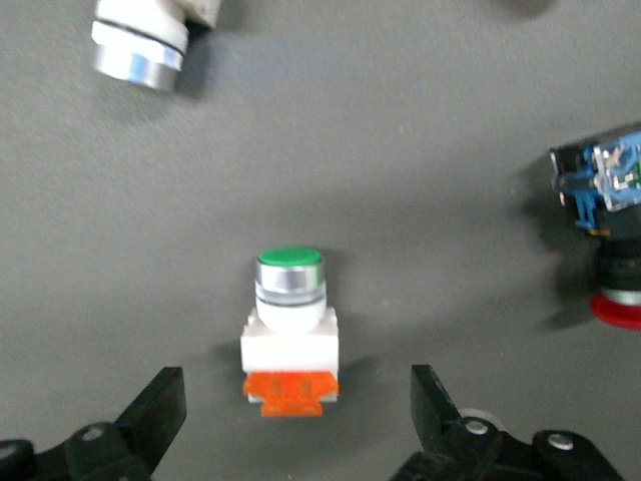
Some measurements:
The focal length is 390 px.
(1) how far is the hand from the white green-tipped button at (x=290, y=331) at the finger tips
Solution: 3.3 centimetres from the fingertips.
